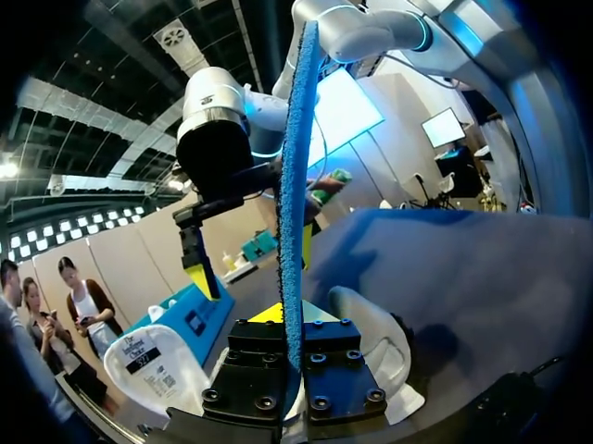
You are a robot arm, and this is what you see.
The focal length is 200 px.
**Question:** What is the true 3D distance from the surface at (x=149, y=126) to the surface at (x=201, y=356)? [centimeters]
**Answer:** around 564.4 centimeters

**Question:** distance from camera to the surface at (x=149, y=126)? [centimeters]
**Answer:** around 356.4 centimeters

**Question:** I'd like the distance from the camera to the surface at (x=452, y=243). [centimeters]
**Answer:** around 24.5 centimeters

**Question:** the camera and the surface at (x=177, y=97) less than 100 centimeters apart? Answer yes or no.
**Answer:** no

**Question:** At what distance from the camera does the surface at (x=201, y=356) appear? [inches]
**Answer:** around 12.9 inches

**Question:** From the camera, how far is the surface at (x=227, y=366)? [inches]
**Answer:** around 2.3 inches

